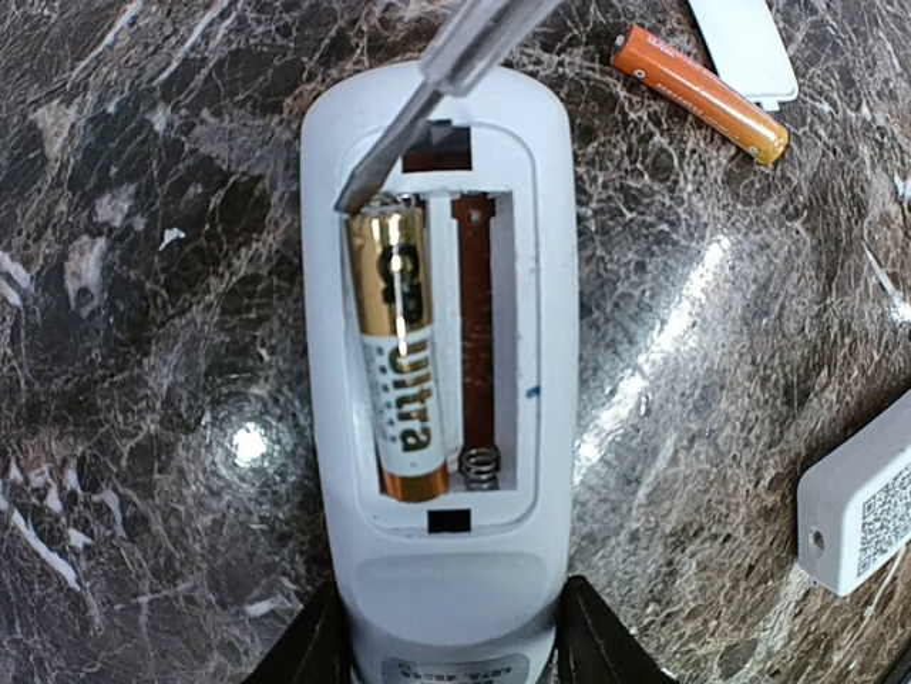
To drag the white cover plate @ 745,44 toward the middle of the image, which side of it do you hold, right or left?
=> left
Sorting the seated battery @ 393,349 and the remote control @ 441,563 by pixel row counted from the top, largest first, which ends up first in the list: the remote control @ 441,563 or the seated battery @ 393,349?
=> the remote control
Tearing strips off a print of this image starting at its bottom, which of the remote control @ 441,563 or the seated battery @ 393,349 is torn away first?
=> the remote control
